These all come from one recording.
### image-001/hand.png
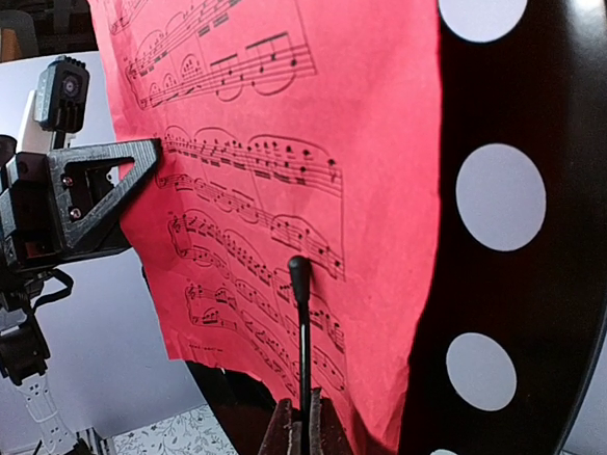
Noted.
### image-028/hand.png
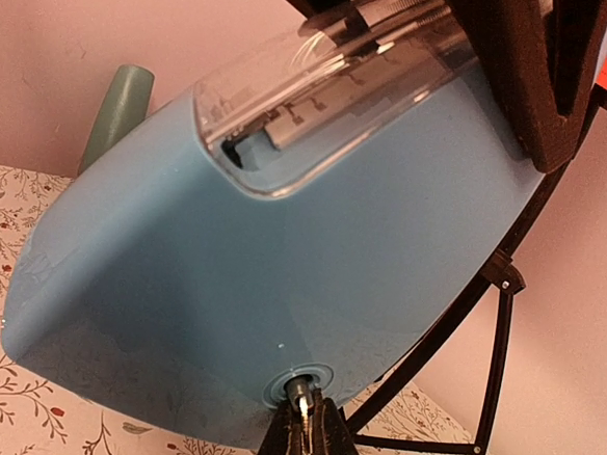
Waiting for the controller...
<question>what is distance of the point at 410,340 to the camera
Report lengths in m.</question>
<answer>0.097 meters.</answer>
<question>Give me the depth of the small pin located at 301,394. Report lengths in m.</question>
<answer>0.084 meters.</answer>
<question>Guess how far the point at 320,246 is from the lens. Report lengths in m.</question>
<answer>0.067 meters.</answer>
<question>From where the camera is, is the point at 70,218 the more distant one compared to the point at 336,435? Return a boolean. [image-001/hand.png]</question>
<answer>True</answer>
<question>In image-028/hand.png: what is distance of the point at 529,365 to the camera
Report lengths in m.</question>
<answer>0.498 meters.</answer>
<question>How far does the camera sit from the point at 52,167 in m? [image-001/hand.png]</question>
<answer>0.174 meters.</answer>
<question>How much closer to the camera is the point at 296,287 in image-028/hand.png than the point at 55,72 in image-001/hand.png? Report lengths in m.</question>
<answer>0.113 meters.</answer>
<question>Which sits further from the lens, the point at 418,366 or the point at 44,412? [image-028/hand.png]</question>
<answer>The point at 418,366.</answer>
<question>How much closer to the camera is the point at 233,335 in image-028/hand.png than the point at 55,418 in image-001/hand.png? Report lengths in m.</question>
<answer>0.382 meters.</answer>
